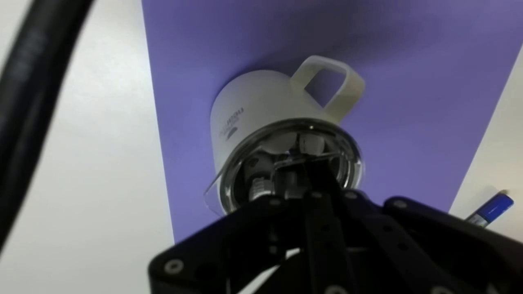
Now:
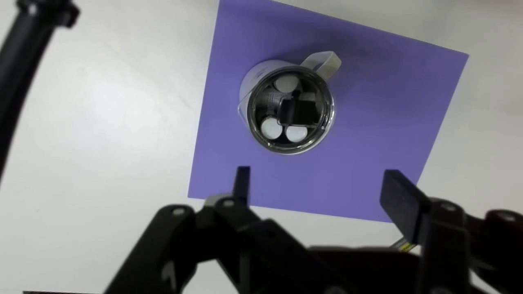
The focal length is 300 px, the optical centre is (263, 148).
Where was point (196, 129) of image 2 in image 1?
[164, 183]
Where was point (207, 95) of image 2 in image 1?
[166, 140]
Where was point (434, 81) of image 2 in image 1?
[491, 45]
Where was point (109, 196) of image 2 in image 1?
[78, 279]
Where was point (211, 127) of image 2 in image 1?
[183, 177]
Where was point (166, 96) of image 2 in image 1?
[107, 155]
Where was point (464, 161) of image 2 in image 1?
out of view
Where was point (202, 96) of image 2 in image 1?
[159, 141]
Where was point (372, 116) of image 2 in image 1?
[403, 113]
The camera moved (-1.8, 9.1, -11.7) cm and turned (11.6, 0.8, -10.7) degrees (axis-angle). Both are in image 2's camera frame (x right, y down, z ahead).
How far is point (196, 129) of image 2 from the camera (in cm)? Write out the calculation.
Same point in image 1: (164, 183)
Lens distortion: small
With the camera's turn undone = (164, 183) rotated by (-11.6, -0.8, 10.7) degrees = (145, 226)
Disparity in y = 226 − 129 = 97 px
Pixels from centre = 226 − 148 = 78 px
Depth = (focal length × move down − pixels from centre × move ahead) / disparity = (300 × 9.1 − 78 × (-11.7)) / 97 = (2730 − (-912.6)) / 97 = 3642.6 / 97 = 37.6 cm
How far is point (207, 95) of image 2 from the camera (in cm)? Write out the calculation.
Same point in image 1: (166, 140)
Lens distortion: small
With the camera's turn undone = (166, 140) rotated by (-11.6, -0.8, 10.7) degrees = (158, 182)
Disparity in y = 182 − 95 = 87 px
Pixels from centre = 182 − 148 = 34 px
Depth = (focal length × move down − pixels from centre × move ahead) / disparity = (300 × 9.1 − 34 × (-11.7)) / 87 = (2730 − (-397.8)) / 87 = 3127.8 / 87 = 36.0 cm
